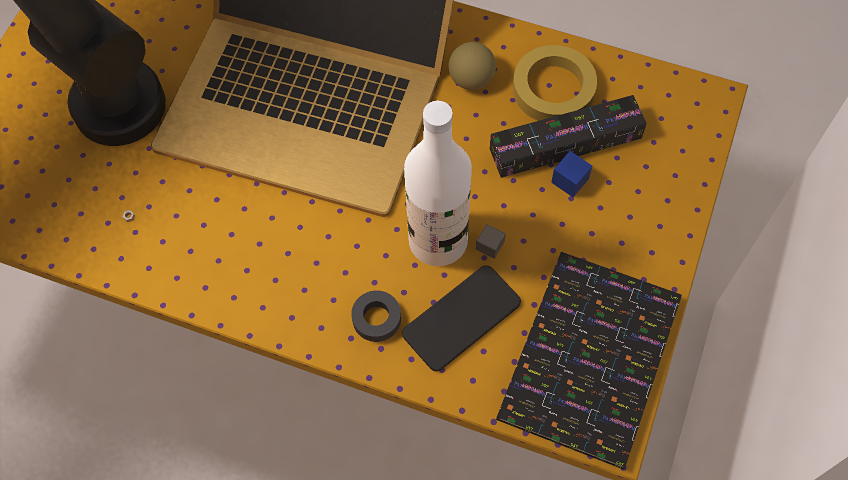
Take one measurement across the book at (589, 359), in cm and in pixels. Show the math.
Physical span ≈ 15.6 cm
Edge pixels: (528, 337), (652, 382)
Span in the image = √((652 − 528)² + (382 − 337)²) = 132 px
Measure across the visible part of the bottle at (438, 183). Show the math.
Physical span ≈ 7.2 cm
Edge pixels: (405, 183), (470, 183)
Span in the image = 470 − 405 = 65 px
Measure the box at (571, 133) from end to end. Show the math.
Physical span ≈ 20.6 cm
Edge pixels: (492, 156), (642, 114)
Span in the image = √((642 − 492)² + (156 − 114)²) = 156 px
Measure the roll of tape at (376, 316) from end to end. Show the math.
Physical span ≈ 6.4 cm
Edge pixels: (376, 291), (376, 341)
Span in the image = 341 − 291 = 50 px
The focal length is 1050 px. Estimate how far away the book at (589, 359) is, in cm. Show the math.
Depth = focal length × physical span / span in the image = 1050 × 15.6 / 132 = 124.1 cm
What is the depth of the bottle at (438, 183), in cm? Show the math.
Depth = focal length × physical span / span in the image = 1050 × 7.2 / 65 = 116.3 cm
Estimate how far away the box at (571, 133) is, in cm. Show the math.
Depth = focal length × physical span / span in the image = 1050 × 20.6 / 156 = 138.7 cm
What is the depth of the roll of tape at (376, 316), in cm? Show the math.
Depth = focal length × physical span / span in the image = 1050 × 6.4 / 50 = 134.4 cm
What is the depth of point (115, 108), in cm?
137.6
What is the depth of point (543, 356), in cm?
126.3
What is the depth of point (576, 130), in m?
1.366
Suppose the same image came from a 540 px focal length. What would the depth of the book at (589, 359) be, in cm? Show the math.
Depth = focal length × physical span / span in the image = 540 × 15.6 / 132 = 63.8 cm
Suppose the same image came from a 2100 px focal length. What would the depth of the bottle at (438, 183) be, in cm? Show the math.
Depth = focal length × physical span / span in the image = 2100 × 7.2 / 65 = 232.6 cm
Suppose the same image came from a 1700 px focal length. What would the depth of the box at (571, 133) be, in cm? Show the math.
Depth = focal length × physical span / span in the image = 1700 × 20.6 / 156 = 224.5 cm
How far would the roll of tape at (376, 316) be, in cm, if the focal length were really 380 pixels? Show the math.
Depth = focal length × physical span / span in the image = 380 × 6.4 / 50 = 48.6 cm
